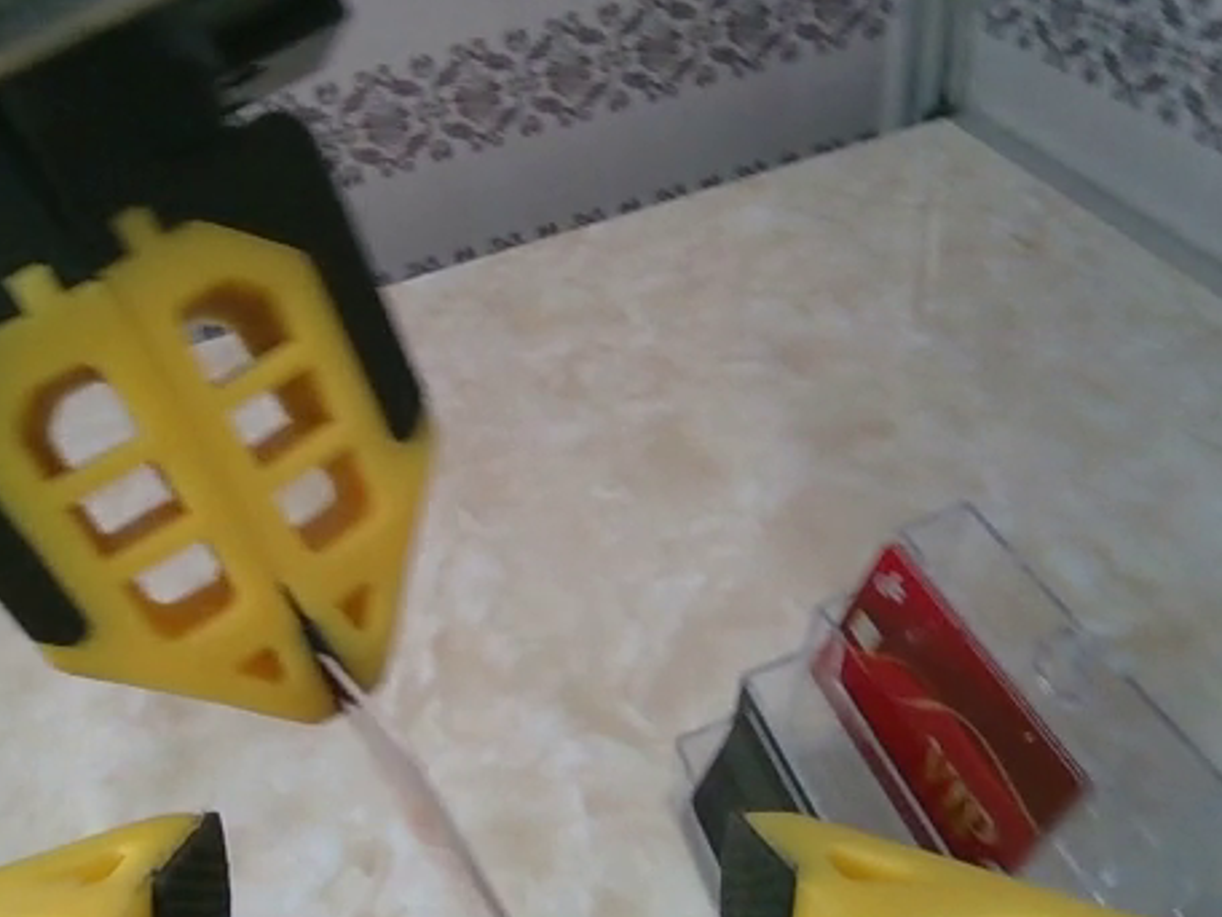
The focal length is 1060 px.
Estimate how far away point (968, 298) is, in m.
0.526
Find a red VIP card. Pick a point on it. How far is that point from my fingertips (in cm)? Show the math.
Where the fingertips would meet: pixel (479, 868), depth ≈ 9.3 cm
Red VIP card: pixel (992, 778), depth ≈ 26.2 cm
Forward = object depth - fingertip depth = 26.2 - 9.3 = 16.9 cm
Right of the fingertips ≈ 13.0 cm
Down from the fingertips ≈ 4.2 cm
Straight-line distance = √(forward² + right² + down²) = √(16.9² + 13.0² + 4.2²) = 21.7 cm
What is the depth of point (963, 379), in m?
0.484
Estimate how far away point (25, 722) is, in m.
0.441
